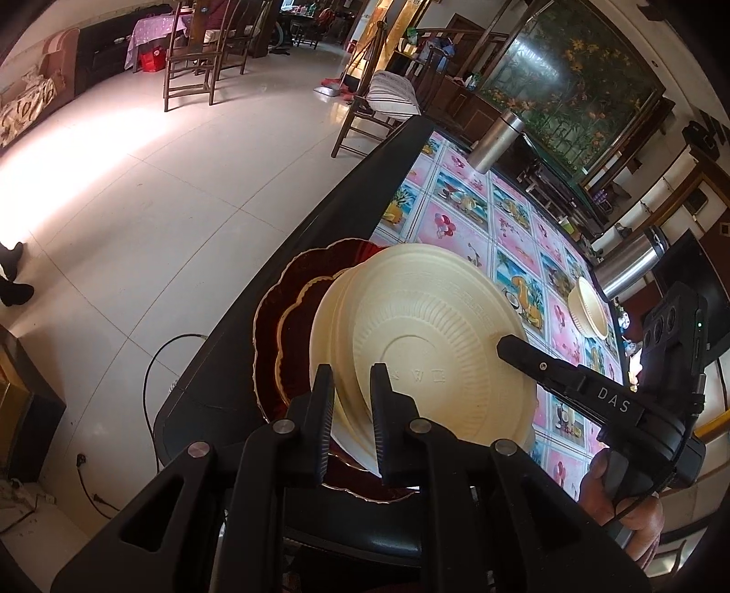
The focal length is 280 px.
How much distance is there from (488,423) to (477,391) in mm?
25

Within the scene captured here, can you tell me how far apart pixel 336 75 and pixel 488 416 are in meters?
4.28

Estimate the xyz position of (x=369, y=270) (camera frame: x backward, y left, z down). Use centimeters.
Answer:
(-15.5, -1.0, -1.6)

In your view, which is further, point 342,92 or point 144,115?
point 342,92

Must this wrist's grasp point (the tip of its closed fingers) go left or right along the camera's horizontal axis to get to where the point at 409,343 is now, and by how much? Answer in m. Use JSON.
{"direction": "right", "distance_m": 0.039}

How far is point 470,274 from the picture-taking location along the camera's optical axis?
183 mm

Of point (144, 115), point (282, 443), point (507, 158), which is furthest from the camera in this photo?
point (507, 158)

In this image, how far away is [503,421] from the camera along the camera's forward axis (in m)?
0.15

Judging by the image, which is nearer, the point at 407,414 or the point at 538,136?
the point at 407,414

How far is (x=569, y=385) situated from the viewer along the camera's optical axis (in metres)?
0.11

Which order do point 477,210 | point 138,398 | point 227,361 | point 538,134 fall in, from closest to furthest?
point 227,361 → point 477,210 → point 138,398 → point 538,134

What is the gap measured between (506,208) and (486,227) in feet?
0.57

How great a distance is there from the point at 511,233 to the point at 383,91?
3.872 ft

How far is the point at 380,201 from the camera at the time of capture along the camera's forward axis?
36.8 centimetres

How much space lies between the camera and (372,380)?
0.11 m

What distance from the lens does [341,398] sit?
11.7cm

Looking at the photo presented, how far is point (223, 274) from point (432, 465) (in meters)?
1.12

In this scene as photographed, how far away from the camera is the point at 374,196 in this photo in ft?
1.21

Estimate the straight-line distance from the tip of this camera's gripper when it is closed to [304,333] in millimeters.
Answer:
77

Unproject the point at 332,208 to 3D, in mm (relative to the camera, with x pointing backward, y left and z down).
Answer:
(-323, 22, -108)

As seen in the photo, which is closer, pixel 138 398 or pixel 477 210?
pixel 477 210

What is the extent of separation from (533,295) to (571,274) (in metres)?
0.31

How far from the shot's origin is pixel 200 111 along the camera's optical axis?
1.57m

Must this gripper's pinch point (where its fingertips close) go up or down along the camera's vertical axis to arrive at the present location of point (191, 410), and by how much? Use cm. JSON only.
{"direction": "down", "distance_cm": 4.5}

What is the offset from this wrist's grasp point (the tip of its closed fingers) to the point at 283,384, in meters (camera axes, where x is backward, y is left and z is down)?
(-0.039, 0.042, 0.020)

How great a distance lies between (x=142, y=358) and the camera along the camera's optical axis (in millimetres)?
767

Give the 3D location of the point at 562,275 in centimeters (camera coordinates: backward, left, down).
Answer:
(-52.5, -50.2, -5.6)
